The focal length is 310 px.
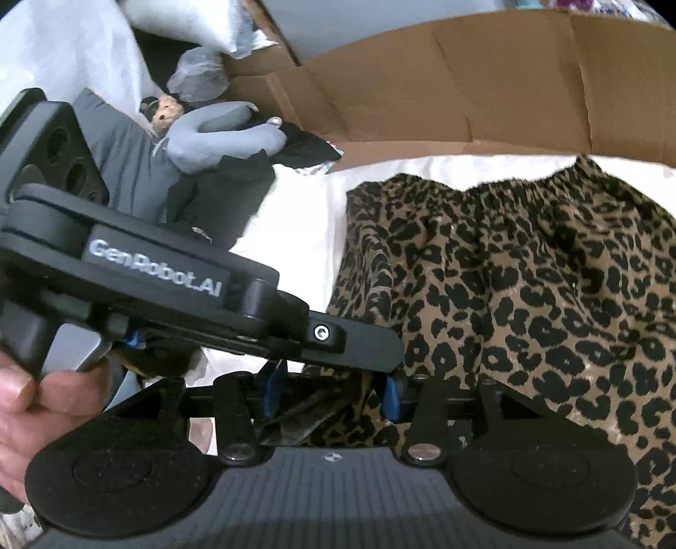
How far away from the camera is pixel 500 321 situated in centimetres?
22.3

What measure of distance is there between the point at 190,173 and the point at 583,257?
2.154 ft

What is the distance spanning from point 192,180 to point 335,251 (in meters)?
0.375

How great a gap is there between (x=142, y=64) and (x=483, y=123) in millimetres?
790

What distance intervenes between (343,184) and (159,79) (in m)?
0.595

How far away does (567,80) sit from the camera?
26.2cm

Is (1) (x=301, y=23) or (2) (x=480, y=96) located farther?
(1) (x=301, y=23)

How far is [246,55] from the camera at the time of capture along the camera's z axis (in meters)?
0.528

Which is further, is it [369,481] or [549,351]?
[549,351]

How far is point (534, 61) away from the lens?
27.7 cm

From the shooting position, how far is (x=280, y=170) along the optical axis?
1.802 feet

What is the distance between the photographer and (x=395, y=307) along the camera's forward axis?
0.292 m

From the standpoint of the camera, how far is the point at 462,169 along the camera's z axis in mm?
405

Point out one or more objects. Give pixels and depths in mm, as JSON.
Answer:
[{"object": "grey neck pillow", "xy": [220, 135], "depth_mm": 543}]

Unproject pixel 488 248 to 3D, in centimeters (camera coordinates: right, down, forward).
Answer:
(14.3, -3.5, 26.9)

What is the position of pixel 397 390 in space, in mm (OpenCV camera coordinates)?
(19, 32, 93)

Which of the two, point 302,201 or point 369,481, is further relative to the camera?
point 302,201

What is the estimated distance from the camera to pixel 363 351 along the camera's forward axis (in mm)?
101
